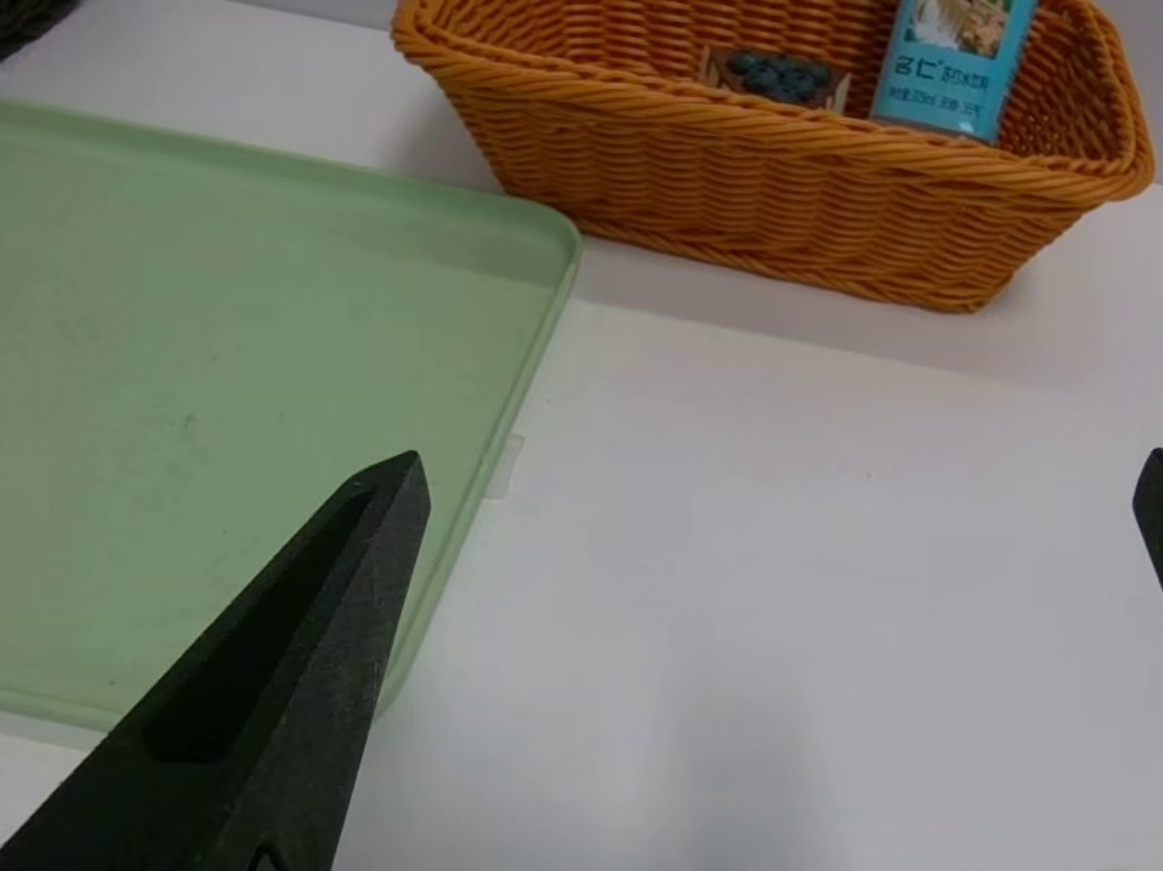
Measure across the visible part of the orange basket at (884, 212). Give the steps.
Real size: about 26.0 cm
Edge pixels: (485, 155), (1152, 155)
Apparent size = 1152 - 485 = 667 px
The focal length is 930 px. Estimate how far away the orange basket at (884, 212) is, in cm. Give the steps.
Distance from the camera = focal length * real size / apparent size = 930 * 26.0 / 667 = 36.3 cm
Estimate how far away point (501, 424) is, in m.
0.327
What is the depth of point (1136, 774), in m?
0.272
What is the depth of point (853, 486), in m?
0.336
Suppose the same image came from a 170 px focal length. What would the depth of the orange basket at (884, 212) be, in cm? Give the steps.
Distance from the camera = focal length * real size / apparent size = 170 * 26.0 / 667 = 6.6 cm
